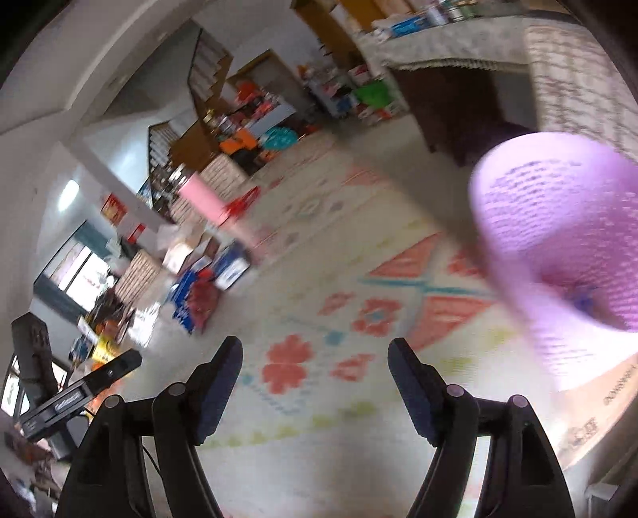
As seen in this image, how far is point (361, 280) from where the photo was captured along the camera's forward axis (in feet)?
0.661

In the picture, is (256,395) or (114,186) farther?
(114,186)

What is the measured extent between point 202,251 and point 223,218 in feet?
0.736

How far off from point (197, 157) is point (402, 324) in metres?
4.170

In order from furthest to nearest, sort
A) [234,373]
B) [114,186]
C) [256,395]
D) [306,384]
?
1. [114,186]
2. [256,395]
3. [306,384]
4. [234,373]

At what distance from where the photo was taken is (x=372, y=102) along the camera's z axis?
92.20 inches

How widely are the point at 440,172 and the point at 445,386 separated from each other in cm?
164.7

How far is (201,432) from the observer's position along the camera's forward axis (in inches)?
2.41

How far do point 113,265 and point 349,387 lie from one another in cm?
372.5

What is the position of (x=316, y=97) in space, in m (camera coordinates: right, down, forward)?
(0.034, -2.993, 3.344)

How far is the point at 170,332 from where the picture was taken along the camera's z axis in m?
0.406

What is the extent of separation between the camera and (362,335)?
0.170 metres

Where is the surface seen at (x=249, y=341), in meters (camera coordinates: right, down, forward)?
(-0.069, 0.070, 0.244)

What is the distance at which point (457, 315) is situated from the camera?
5.28 inches

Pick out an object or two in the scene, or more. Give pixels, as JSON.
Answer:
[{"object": "flat brown cardboard sheet", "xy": [599, 402]}]

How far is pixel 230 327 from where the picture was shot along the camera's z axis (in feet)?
0.924

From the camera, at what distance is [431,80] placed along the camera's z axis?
888mm

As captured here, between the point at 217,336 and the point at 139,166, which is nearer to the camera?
the point at 217,336
